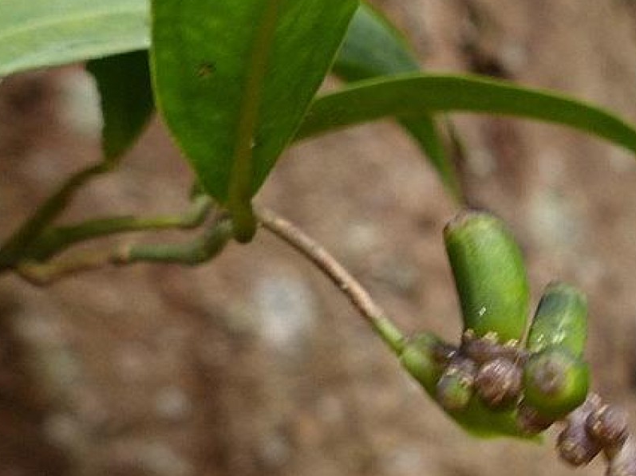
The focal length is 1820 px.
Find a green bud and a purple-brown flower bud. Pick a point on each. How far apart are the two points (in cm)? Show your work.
Green bud: pixel (487, 275), depth ≈ 15.1 cm
Purple-brown flower bud: pixel (577, 438), depth ≈ 14.2 cm
Offset in the image plane ≈ 1.4 cm
Depth offset = 15.1 - 14.2 = 0.9 cm
Straight-line distance = sqrt(offset in the image plane^2 + depth offset^2) = sqrt(1.4^2 + 0.9^2) = 1.7 cm
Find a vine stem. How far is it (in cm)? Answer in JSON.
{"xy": [334, 275], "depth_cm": 16.0}
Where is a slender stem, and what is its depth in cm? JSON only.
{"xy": [132, 255], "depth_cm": 18.3}
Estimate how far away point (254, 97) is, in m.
0.16
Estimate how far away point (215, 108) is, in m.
0.16
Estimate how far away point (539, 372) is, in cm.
13.9
